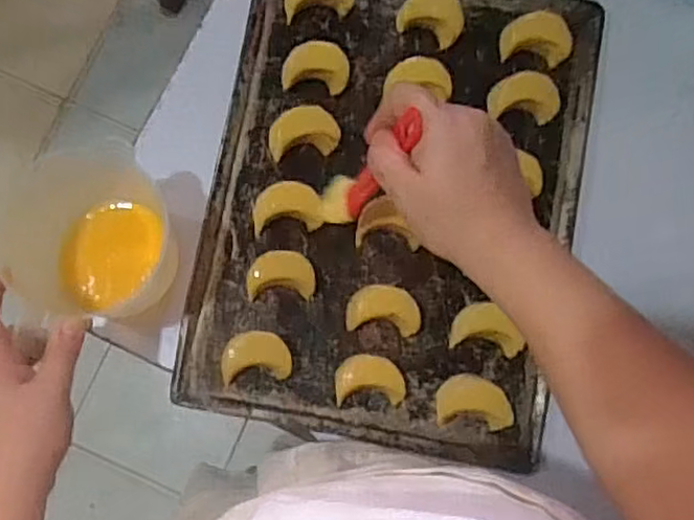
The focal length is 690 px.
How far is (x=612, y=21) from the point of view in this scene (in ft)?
2.326

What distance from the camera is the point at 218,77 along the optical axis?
0.651 metres

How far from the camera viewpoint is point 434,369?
63.5cm

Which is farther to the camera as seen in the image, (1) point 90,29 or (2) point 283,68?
(1) point 90,29

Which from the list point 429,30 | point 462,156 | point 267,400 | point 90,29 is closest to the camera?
point 462,156

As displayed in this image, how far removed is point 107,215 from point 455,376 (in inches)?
13.54

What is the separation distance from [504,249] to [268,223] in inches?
11.19

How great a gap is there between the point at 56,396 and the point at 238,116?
0.312 meters

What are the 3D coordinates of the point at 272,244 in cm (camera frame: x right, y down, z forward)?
(-6.9, -1.4, 64.0)

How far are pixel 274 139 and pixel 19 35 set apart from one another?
1118 mm

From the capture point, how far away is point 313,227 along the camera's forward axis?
63.7 cm

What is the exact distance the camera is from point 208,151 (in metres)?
0.638

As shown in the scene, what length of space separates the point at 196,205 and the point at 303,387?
0.629 ft

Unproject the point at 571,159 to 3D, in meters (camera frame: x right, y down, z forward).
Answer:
(0.213, -0.095, 0.677)

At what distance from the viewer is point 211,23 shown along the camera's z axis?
2.185ft

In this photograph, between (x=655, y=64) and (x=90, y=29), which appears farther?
(x=90, y=29)

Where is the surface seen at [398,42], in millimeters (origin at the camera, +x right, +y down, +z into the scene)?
(49, -210, 680)

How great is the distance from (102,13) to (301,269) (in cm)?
117.7

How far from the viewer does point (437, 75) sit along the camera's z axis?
2.125 ft

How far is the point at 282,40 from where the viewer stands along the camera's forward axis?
2.197ft

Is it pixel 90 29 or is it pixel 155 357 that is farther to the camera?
pixel 90 29

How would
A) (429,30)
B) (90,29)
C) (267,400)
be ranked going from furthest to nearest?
(90,29) > (429,30) > (267,400)

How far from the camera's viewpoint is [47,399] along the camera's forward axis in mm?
447
